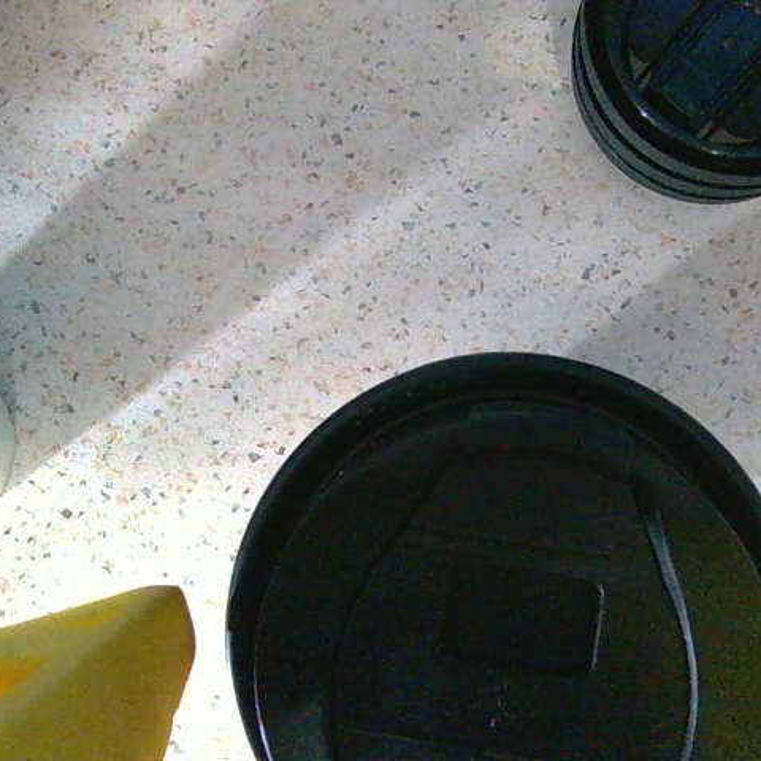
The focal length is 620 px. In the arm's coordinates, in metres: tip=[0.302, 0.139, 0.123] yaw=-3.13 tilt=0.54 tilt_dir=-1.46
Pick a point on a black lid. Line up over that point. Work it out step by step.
Black lid: at (509, 562)
Going straight down, the gripper lands at: (469, 617)
Offset right in the image ~ 0.006 m
Offset up in the image ~ 0.009 m
Image right, in the arm's axes = (cos(yaw), sin(yaw)) = (cos(-3.13), sin(-3.13)) = (-1.000, -0.012)
Image up, in the arm's axes = (-sin(yaw), cos(yaw)) = (0.012, -1.000)
Move = offset right * image right + offset up * image up = 0.006 * (-1.000, -0.012) + 0.009 * (0.012, -1.000) = (-0.006, -0.009) m
Target = tip + move = (0.302, 0.139) + (-0.006, -0.009) = (0.296, 0.130) m
Length of the move = sqrt((-0.006)**2 + (-0.009)**2) = 0.011 m
Lined up to begin with (within 0.02 m)? 0.011 < 0.02, so yes
